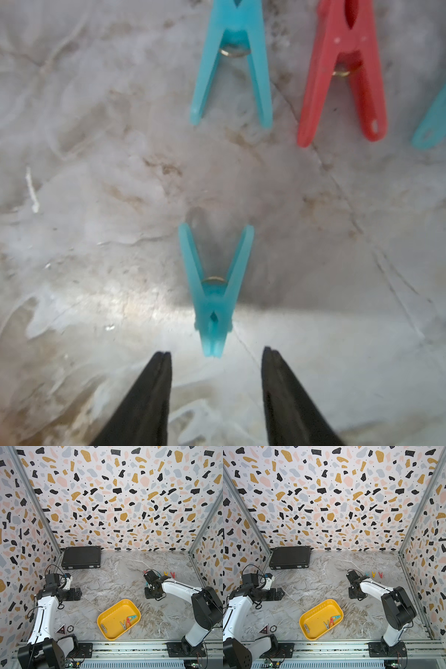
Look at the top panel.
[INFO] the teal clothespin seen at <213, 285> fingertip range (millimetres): 28
